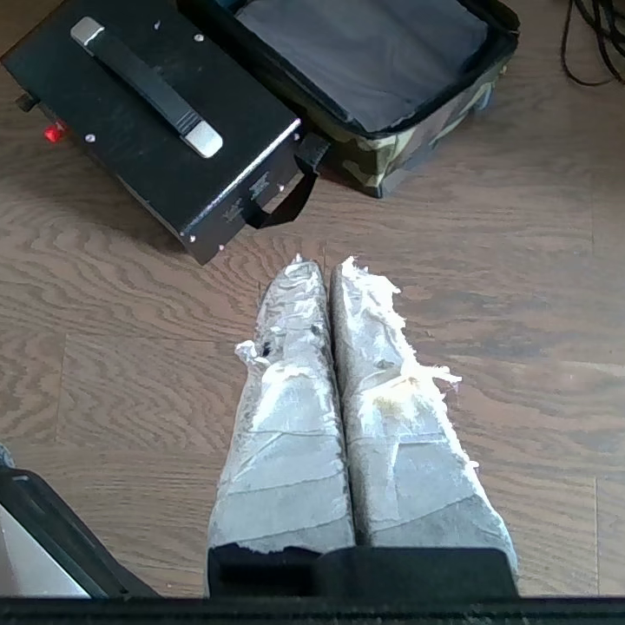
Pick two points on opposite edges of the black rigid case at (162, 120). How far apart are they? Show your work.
Physical size ~ 16.5 cm
Endpoints: (115, 175), (223, 52)
Size in the image = sqrt((223 - 115)**2 + (175 - 52)**2) = 164 px
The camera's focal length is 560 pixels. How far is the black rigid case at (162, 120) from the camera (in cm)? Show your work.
Depth = focal length * physical size / size in the image = 560 * 16.5 / 164 = 56.3 cm
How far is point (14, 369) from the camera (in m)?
0.663
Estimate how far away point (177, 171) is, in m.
0.546
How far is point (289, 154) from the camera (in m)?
0.587
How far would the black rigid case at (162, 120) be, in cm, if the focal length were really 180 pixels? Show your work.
Depth = focal length * physical size / size in the image = 180 * 16.5 / 164 = 18.1 cm
